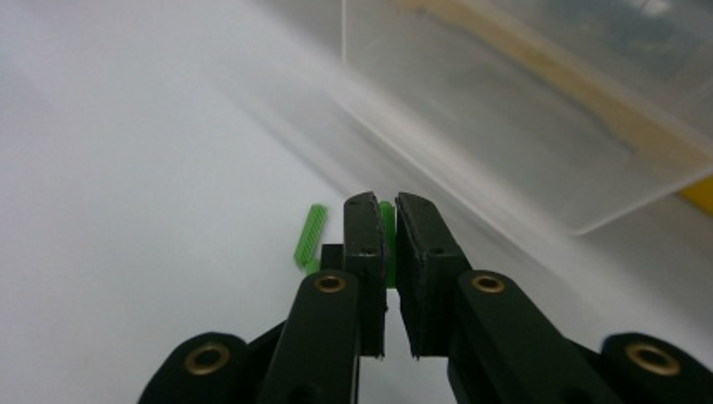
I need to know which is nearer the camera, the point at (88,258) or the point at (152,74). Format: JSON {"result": "point at (88,258)"}
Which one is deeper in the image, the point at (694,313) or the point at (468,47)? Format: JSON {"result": "point at (468,47)"}
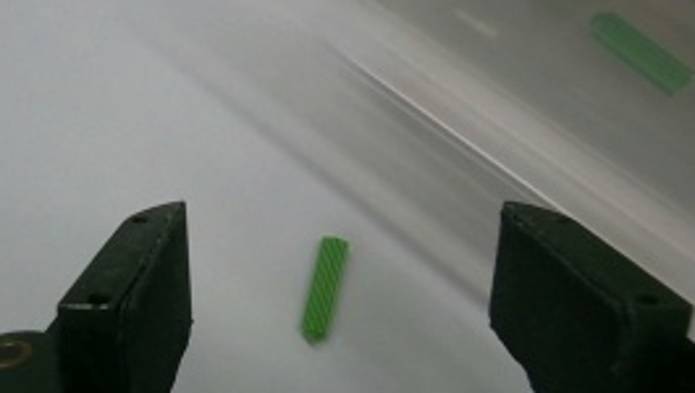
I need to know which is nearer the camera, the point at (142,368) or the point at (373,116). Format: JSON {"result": "point at (142,368)"}
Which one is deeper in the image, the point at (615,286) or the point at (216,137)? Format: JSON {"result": "point at (216,137)"}
